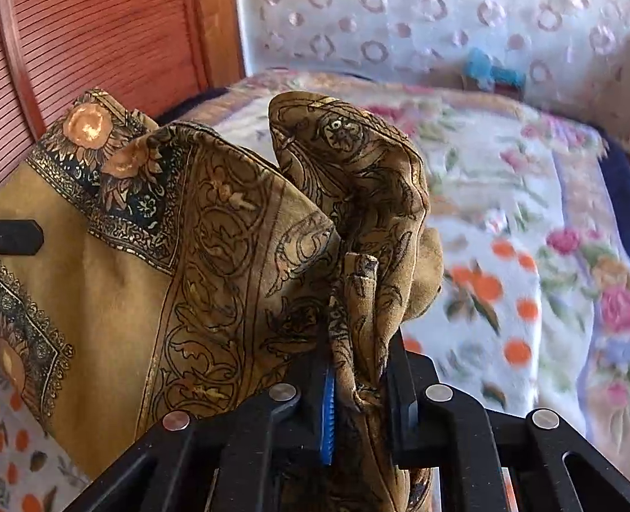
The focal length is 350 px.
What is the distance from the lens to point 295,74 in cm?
126.1

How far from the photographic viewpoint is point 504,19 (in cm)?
120.9

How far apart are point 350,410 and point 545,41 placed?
6.096 ft

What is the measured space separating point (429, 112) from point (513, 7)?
0.936 metres

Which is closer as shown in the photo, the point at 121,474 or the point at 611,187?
the point at 121,474

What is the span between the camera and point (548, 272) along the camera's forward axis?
0.548 metres

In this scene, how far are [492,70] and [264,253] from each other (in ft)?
5.756

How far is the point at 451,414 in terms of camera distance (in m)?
0.065

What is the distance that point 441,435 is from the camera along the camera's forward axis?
0.213 ft

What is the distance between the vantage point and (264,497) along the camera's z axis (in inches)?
1.98

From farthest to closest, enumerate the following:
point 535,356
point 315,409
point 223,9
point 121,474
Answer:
point 223,9
point 535,356
point 315,409
point 121,474

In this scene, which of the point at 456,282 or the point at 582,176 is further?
the point at 582,176

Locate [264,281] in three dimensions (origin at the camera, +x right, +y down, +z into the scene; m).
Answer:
(-0.018, 0.009, 0.123)

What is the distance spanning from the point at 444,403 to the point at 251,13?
228.4 cm

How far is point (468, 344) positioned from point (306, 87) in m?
1.152

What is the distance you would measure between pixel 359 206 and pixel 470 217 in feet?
2.028

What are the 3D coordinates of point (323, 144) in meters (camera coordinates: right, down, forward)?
(0.003, -0.044, 0.134)

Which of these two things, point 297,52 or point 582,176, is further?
point 297,52

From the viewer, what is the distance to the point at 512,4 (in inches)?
44.41

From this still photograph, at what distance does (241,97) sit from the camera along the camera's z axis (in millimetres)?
1092

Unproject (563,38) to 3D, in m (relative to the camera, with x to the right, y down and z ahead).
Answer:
(1.148, -1.037, 1.087)

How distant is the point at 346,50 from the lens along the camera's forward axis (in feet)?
5.559

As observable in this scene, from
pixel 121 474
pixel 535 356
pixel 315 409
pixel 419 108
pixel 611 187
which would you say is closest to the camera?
pixel 121 474
